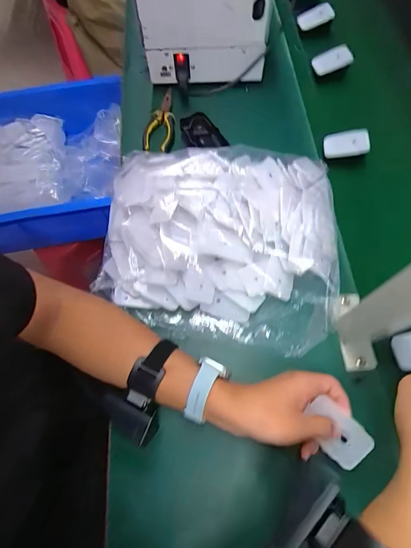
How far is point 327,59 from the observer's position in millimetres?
621

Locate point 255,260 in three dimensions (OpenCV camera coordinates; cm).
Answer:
(6.9, -1.9, 44.3)

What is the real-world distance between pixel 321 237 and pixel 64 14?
141.3 cm

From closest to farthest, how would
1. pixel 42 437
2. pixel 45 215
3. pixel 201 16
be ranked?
pixel 42 437, pixel 201 16, pixel 45 215

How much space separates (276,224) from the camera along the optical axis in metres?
0.447

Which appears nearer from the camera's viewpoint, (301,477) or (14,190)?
(301,477)

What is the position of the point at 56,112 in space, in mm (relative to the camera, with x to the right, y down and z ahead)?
(-417, -453, 897)

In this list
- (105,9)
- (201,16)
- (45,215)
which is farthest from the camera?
(105,9)

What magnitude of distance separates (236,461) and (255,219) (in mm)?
310

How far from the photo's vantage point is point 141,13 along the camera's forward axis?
51.4 centimetres

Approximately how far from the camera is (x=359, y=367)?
41.5cm

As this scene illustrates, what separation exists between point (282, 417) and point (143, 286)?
0.239 meters

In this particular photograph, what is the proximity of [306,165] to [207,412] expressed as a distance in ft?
1.249

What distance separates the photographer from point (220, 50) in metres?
0.565

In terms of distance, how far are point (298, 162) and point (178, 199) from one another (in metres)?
0.202

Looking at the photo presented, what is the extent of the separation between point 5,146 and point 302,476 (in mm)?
919

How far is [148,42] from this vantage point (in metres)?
0.558

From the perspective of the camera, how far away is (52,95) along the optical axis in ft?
2.818

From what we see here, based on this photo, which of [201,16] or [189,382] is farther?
[201,16]

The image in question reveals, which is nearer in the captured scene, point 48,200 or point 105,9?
point 48,200

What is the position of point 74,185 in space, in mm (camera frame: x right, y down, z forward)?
(-308, -208, 750)

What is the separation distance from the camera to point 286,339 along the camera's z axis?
1.423 feet

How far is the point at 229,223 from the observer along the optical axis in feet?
1.416
